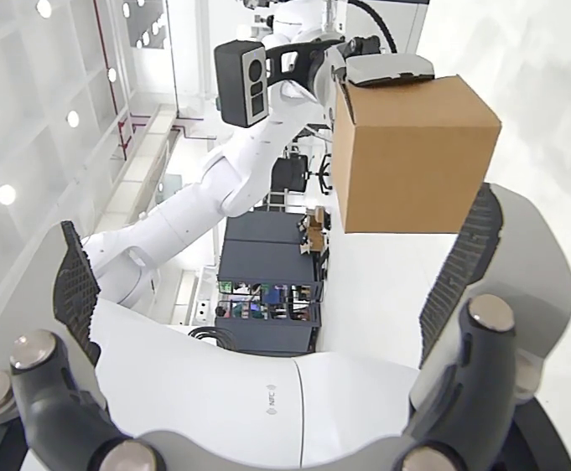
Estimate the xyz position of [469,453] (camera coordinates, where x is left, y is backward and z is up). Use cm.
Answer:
(-2.6, -6.1, -3.2)

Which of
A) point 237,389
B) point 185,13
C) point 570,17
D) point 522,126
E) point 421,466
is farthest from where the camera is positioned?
point 185,13

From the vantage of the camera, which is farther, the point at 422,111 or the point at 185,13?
the point at 185,13

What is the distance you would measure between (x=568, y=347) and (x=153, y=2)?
7241mm

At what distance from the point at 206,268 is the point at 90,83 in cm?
312.5

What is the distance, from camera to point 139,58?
632.9cm

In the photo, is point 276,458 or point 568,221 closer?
point 568,221

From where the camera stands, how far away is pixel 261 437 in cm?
47.7

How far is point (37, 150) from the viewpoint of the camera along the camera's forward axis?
4.918 m

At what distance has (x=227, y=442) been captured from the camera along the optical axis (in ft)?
1.538

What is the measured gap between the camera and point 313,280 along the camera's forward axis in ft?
16.409

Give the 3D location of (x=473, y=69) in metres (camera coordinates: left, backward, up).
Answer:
(-0.245, -0.523, 0.220)

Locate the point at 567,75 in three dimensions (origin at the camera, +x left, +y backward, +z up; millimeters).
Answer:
(-252, -349, 143)

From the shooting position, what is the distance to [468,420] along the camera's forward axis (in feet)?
0.209

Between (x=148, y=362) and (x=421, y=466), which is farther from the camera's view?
(x=148, y=362)

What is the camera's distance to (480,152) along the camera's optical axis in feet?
0.743

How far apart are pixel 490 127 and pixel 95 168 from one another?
651.3cm

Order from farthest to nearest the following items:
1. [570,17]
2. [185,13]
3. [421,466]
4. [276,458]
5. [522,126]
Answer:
[185,13] → [276,458] → [522,126] → [570,17] → [421,466]

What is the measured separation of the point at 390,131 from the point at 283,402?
0.394 metres

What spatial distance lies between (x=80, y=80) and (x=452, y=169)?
619.4 cm

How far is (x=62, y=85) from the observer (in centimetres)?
513.5

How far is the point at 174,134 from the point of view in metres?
6.592

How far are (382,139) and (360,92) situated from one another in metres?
0.050
